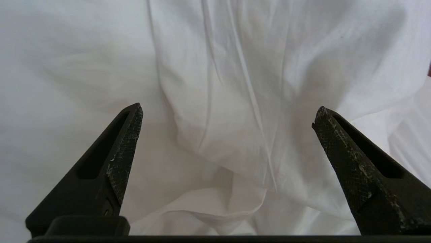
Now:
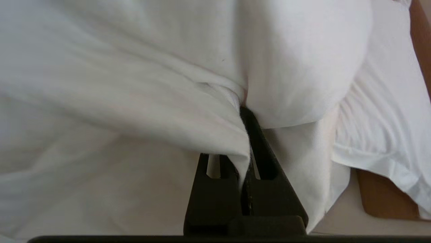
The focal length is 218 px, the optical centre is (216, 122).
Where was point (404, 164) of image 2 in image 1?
out of view
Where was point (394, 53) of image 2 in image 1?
out of view
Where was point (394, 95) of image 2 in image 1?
out of view
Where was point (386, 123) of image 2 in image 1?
out of view
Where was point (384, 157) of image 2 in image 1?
out of view
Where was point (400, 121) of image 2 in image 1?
out of view
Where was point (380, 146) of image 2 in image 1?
out of view
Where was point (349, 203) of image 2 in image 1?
out of view
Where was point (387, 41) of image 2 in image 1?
out of view
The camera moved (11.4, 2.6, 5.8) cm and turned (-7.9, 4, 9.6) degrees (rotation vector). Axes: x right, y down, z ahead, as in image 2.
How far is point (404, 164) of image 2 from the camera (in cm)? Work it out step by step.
Match in image 1: out of view, so can't triangulate
Depth ≈ 53.7 cm
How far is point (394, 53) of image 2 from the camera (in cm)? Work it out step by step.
Match in image 1: out of view, so can't triangulate
Depth ≈ 59.3 cm
